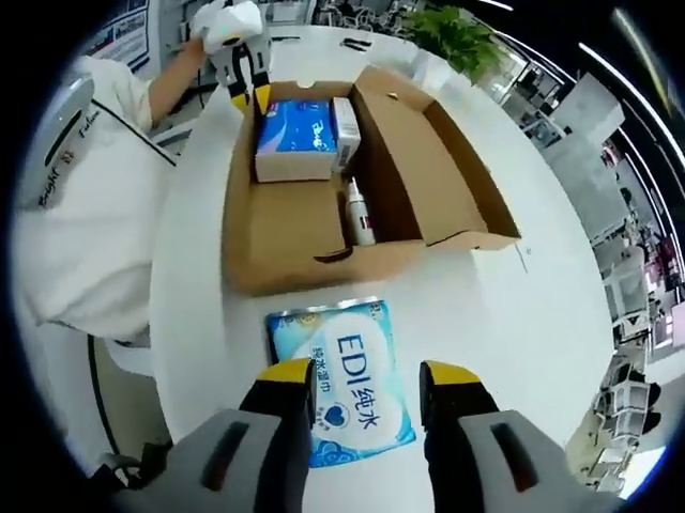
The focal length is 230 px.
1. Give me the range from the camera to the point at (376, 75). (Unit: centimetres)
26.8 cm
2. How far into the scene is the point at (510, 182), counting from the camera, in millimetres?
443 mm
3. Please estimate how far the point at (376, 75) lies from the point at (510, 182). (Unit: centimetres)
39.7 cm
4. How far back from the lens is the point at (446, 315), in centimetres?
26.0 cm
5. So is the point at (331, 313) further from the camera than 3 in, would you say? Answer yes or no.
yes
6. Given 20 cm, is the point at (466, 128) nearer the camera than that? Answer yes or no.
no
